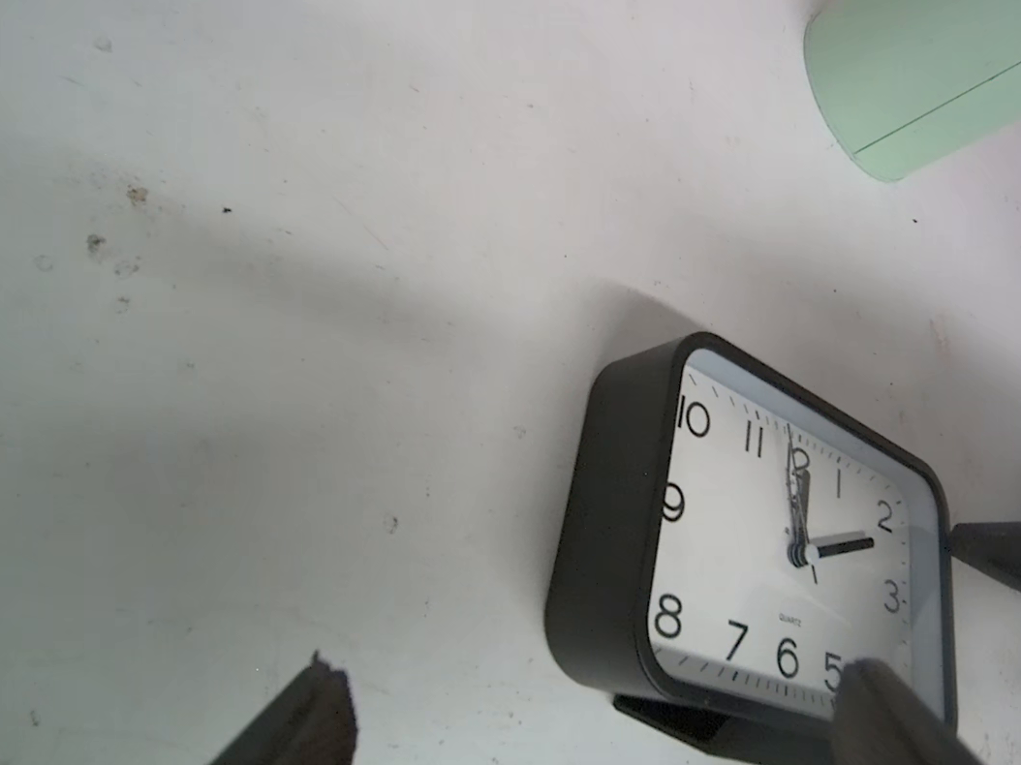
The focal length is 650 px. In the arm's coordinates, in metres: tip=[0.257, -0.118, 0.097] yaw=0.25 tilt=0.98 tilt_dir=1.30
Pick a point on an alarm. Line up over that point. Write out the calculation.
Alarm: pixel (750, 563)
Going straight down, the gripper lands at: (383, 639)
Offset right in the picture ≈ 0.101 m
Offset up in the picture ≈ 0.017 m
Picture right, in the arm's axes = (cos(yaw), sin(yaw)) = (cos(0.25), sin(0.25)) = (0.969, 0.247)
Picture up, in the arm's axes = (-sin(yaw), cos(yaw)) = (-0.247, 0.969)
Move = offset right × picture right + offset up × picture up = 0.101 × (0.969, 0.247) + 0.017 × (-0.247, 0.969) = (0.094, 0.041) m
Target = tip + move = (0.257, -0.118) + (0.094, 0.041) = (0.351, -0.077) m
Length of the move = √(0.094² + 0.041²) = 0.103 m
Lined up to begin with (within 0.02 m)? 0.103 ≥ 0.02, so no
